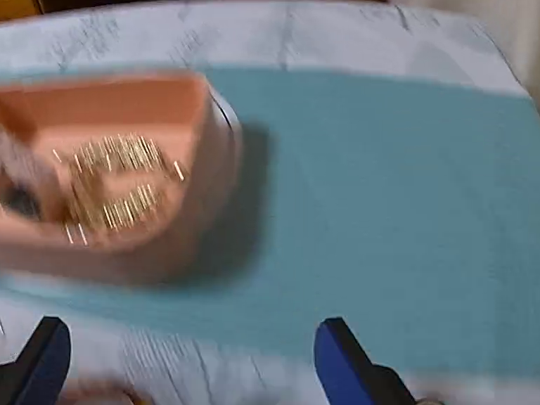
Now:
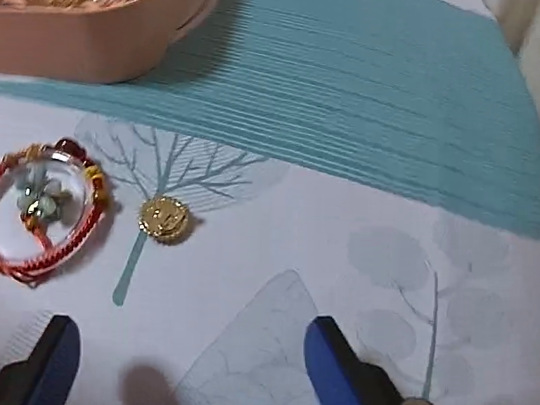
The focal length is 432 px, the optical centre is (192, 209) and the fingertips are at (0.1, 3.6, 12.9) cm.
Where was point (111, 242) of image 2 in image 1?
out of view
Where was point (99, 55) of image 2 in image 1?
[130, 271]
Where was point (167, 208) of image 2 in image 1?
out of view
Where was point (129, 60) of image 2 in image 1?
[163, 269]
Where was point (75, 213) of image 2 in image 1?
out of view
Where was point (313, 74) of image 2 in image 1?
[357, 242]
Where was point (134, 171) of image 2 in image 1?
[185, 400]
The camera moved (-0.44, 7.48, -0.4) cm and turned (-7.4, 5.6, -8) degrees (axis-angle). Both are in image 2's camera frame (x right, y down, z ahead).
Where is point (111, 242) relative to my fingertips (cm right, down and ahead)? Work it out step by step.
In image 1: out of view, so can't triangulate
Depth ≈ 16.8 cm
Right of the camera = (x - centre x) * depth / focal length = (111 - 192) * 16.8 / 432 = -3.1 cm
Down from the camera = (y - centre y) * depth / focal length = (242 - 209) * 16.8 / 432 = 1.3 cm
Offset = (right, down, depth) - fingertips = (-3.1, 1.3, 16.8) - (0.1, 3.6, 12.9) = (-3.2, -2.3, 3.9) cm
Would the fingertips close on that exact spot? no
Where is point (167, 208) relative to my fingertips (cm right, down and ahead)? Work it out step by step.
In image 1: out of view, so can't triangulate
Depth ≈ 17.3 cm
Right of the camera = (x - centre x) * depth / focal length = (167 - 192) * 17.3 / 432 = -1.0 cm
Down from the camera = (y - centre y) * depth / focal length = (208 - 209) * 17.3 / 432 = 0.0 cm
Offset = (right, down, depth) - fingertips = (-1.0, 0.0, 17.3) - (0.1, 3.6, 12.9) = (-1.1, -3.6, 4.4) cm
Would the fingertips close on that exact spot? no
